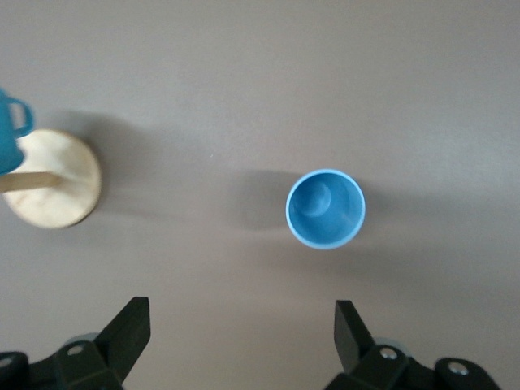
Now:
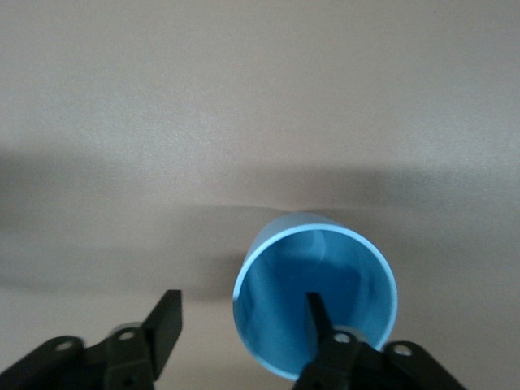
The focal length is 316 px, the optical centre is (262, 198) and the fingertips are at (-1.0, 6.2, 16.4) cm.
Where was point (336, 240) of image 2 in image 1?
[337, 189]
